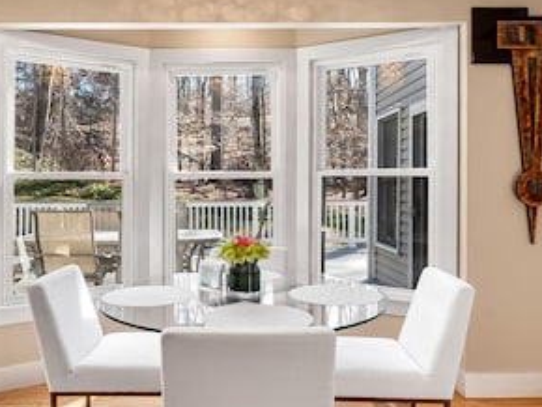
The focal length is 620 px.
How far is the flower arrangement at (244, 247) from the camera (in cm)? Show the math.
Endpoints: (218, 251), (269, 247)
Actual span ≈ 20.2 cm
Span in pixels = √((269 - 218)² + (251 - 247)²) = 51 px
Distance from the camera = focal length · actual span / span in pixels = 620 · 20.2 / 51 = 245.6 cm
